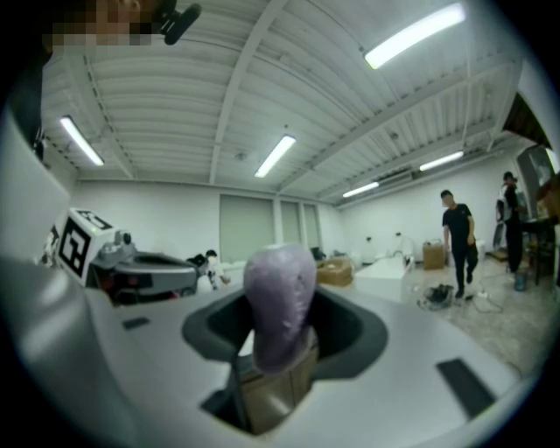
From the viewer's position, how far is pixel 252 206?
3787 mm

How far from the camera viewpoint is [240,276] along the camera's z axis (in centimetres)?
263.8

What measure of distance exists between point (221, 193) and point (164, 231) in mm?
1715

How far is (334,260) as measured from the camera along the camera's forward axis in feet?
10.80

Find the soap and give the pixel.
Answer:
[280, 297]

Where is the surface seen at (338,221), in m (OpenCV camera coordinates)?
(2.442, 0.096, 5.527)

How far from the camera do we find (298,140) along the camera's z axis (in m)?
2.12

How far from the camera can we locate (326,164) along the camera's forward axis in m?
2.92

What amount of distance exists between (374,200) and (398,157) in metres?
2.21

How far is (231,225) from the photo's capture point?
335.2 centimetres

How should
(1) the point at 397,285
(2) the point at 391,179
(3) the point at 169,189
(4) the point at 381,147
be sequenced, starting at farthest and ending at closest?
(2) the point at 391,179, (3) the point at 169,189, (4) the point at 381,147, (1) the point at 397,285

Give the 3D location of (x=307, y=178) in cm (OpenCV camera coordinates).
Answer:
(70.9, -117.0, 363.4)

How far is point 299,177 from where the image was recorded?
10.229ft

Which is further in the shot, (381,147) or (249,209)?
(249,209)

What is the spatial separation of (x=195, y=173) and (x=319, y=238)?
4493 millimetres

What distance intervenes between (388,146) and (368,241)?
144.09 inches

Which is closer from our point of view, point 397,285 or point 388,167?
point 397,285

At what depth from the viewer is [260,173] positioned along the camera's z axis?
8.243 feet
